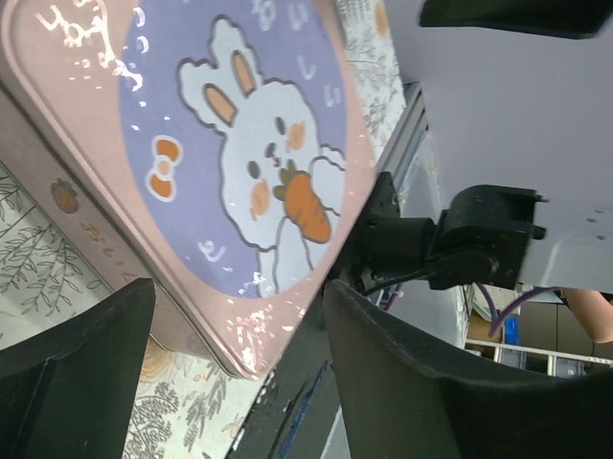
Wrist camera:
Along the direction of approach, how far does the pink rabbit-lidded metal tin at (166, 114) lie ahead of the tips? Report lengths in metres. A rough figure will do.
0.05 meters

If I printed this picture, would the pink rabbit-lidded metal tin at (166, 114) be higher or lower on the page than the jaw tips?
higher

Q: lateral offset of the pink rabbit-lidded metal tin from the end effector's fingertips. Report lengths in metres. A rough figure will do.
0.03 meters left

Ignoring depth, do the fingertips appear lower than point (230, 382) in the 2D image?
no

